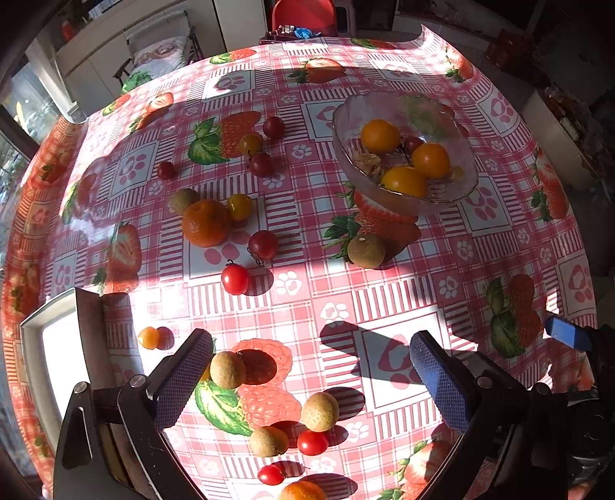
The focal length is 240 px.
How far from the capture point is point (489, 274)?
173 millimetres

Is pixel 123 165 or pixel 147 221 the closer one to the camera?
pixel 147 221

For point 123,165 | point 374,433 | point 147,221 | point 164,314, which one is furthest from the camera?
point 123,165

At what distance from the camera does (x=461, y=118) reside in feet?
0.74

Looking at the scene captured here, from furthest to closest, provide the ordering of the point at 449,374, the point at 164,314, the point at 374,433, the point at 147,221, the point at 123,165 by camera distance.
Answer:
the point at 123,165 > the point at 147,221 > the point at 164,314 > the point at 374,433 > the point at 449,374

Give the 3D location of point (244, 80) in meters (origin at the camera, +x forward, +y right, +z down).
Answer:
(0.251, -0.091, -0.253)

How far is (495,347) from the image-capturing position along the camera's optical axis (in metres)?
0.15

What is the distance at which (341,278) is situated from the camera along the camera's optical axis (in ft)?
0.57

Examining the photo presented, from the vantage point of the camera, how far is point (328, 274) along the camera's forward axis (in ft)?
0.58

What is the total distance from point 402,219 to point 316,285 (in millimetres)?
92

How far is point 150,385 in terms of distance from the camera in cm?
6.0

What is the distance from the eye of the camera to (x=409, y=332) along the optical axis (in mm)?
163

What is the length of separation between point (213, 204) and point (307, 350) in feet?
0.42

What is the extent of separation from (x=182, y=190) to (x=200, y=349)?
0.14 m

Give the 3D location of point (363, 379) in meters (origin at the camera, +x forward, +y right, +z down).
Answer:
(0.155, 0.039, 0.084)

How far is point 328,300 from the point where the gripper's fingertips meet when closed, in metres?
0.04

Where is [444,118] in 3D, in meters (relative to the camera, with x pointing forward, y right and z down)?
(0.168, 0.127, -0.136)

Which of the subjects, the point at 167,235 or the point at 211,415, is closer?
the point at 211,415

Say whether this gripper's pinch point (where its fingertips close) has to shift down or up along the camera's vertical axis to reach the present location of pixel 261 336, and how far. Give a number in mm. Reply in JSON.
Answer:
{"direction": "down", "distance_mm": 19}

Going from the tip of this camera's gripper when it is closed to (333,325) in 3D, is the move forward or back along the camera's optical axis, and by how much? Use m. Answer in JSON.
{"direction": "forward", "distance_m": 0.035}

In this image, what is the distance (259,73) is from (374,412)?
1.364 ft

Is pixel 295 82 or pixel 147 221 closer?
pixel 147 221

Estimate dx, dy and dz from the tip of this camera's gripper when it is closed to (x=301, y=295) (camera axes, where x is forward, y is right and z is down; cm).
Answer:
(4.2, -0.6, -1.1)

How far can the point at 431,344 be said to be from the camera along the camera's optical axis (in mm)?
88

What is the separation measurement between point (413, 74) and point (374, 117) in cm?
20.4

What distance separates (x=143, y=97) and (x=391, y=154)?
0.42 metres

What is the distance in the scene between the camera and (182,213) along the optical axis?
17.8 centimetres
